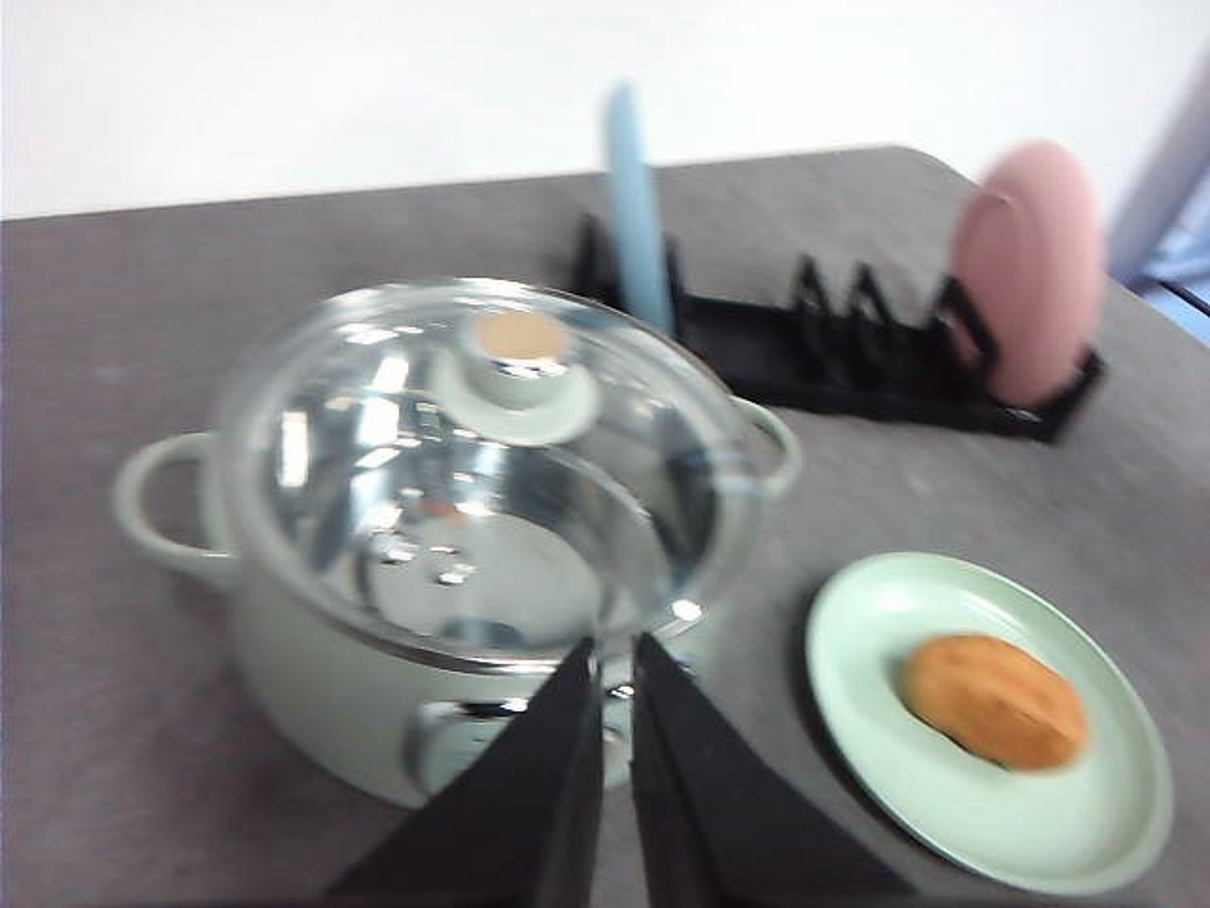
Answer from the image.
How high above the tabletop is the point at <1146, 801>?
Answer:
19 millimetres.
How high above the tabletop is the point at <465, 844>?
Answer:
345 millimetres.
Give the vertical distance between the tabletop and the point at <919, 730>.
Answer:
0 millimetres.
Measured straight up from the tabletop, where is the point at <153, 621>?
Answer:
0 millimetres.
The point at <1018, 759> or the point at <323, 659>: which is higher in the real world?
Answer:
The point at <323, 659>.
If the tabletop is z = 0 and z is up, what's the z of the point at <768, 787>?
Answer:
343 millimetres.
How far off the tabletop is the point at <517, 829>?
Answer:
344 millimetres.
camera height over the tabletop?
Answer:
411 millimetres.
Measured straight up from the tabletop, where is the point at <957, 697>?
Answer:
39 millimetres.
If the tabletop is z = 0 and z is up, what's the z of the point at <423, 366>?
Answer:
112 millimetres.
